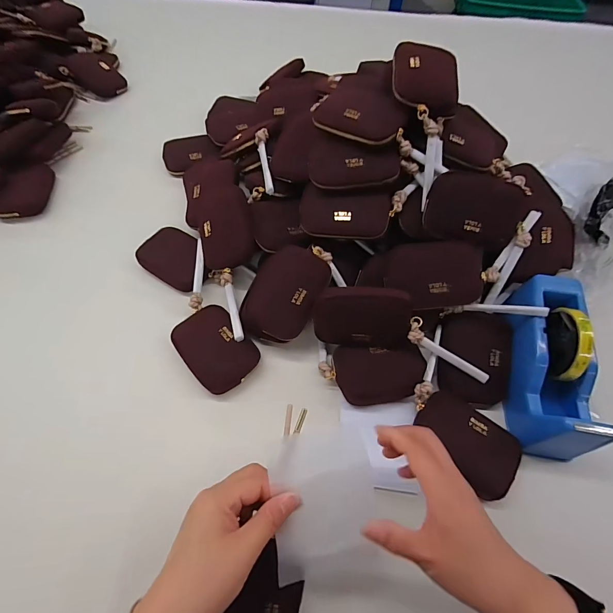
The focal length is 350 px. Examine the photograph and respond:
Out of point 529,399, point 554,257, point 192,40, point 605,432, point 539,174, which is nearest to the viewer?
point 605,432

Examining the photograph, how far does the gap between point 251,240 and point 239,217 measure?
3.6 cm

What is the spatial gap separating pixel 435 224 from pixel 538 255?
0.462ft

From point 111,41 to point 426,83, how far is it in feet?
3.081

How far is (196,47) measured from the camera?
912 mm

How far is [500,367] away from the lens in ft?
1.426

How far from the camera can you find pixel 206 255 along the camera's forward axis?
513mm

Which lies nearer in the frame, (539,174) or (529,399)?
(529,399)

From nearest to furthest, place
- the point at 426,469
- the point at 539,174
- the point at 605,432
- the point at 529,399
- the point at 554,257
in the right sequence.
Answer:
the point at 426,469, the point at 605,432, the point at 529,399, the point at 554,257, the point at 539,174

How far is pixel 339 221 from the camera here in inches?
17.86

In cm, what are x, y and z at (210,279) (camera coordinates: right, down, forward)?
(-14.5, -4.0, 52.5)

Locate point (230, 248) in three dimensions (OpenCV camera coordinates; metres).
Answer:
(-0.110, -0.084, 0.503)

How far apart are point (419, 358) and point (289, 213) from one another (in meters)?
0.271

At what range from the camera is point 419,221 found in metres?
0.460

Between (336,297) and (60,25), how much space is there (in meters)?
1.022

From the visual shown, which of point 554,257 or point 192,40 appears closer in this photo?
point 554,257

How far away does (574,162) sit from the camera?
624mm

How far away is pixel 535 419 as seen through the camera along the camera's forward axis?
1.289 ft

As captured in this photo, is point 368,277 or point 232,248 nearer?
point 368,277

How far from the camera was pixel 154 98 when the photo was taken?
2.626ft

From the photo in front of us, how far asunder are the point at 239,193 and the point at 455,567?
0.473 metres

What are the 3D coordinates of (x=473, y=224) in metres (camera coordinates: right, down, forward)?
(0.207, -0.102, 0.432)

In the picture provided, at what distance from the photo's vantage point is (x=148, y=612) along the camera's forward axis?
225 millimetres
